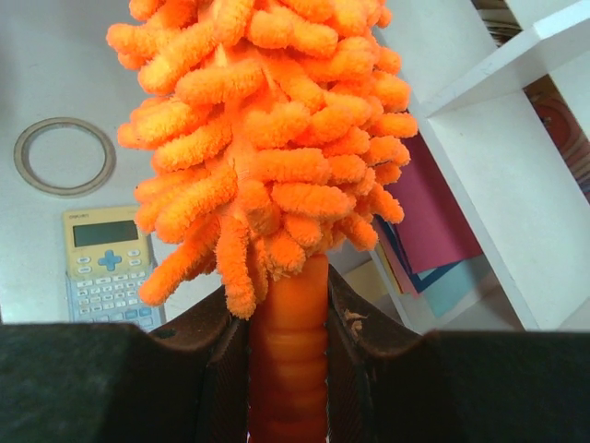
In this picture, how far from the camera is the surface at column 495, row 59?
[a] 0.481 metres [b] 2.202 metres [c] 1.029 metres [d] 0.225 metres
d
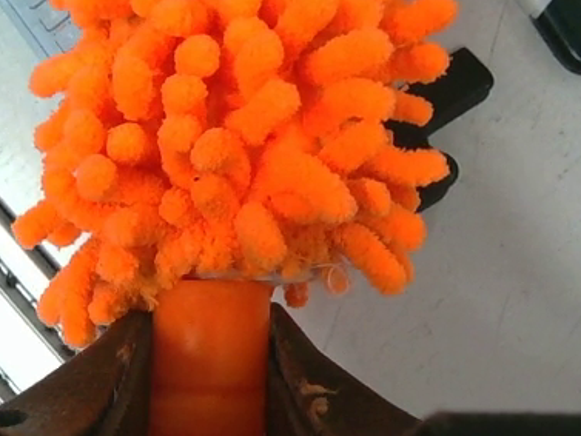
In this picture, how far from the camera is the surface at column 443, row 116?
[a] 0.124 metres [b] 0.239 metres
b
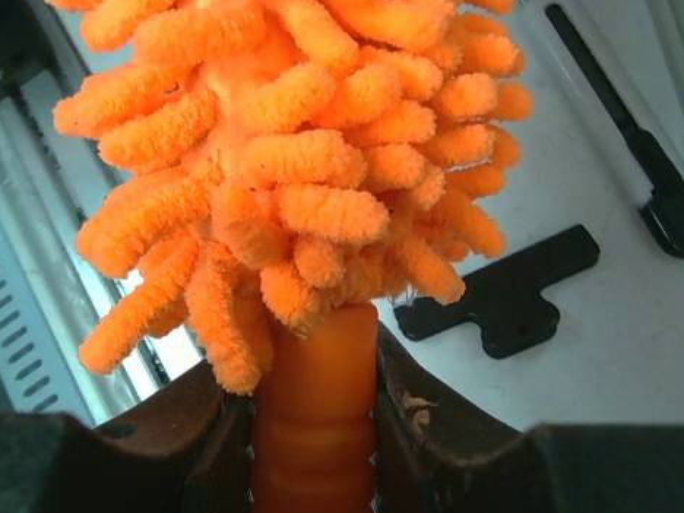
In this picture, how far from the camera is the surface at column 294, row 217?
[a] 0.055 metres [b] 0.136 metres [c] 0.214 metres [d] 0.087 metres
d
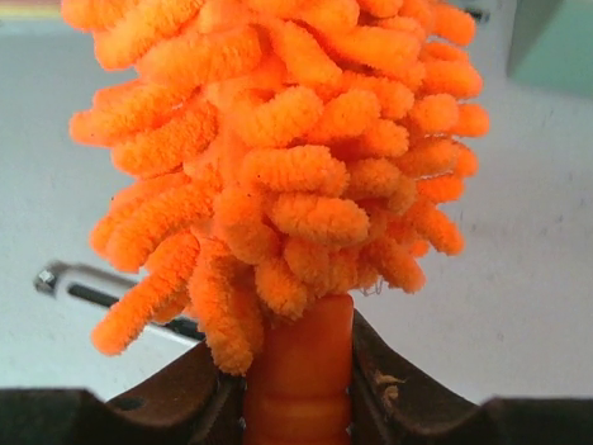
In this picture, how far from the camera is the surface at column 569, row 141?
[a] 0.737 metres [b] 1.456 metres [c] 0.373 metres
c
